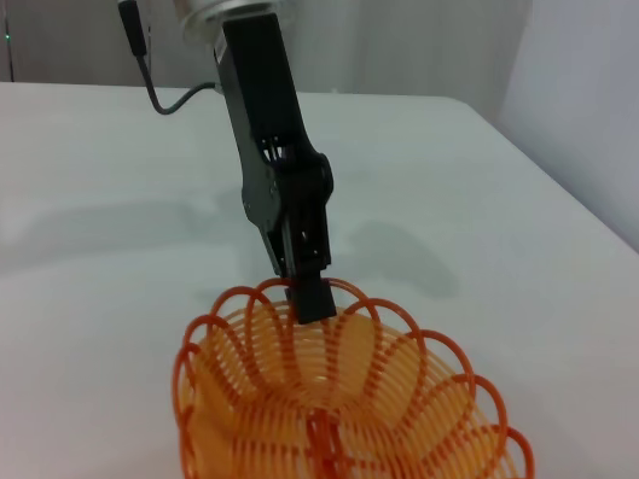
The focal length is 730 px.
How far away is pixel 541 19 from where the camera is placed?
803 mm

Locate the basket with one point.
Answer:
(349, 432)

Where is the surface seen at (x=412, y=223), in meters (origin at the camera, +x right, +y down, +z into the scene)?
(0.077, -0.013, 0.607)

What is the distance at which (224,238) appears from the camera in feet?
1.77

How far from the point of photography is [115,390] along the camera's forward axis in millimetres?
394

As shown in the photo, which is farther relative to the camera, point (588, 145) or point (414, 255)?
point (588, 145)

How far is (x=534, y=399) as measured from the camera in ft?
1.45

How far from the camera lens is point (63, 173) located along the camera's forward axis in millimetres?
586

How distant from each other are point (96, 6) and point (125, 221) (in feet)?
3.73

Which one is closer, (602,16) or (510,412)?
(510,412)

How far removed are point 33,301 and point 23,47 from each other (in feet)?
4.28

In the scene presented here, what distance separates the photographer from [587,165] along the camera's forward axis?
71.9cm

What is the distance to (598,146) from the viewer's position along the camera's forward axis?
703 millimetres

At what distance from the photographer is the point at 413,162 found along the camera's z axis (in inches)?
28.06

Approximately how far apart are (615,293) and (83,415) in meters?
0.40

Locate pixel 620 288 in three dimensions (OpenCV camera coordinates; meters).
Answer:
(0.230, 0.038, 0.569)

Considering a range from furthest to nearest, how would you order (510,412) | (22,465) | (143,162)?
(143,162), (510,412), (22,465)

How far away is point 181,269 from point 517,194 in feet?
1.12
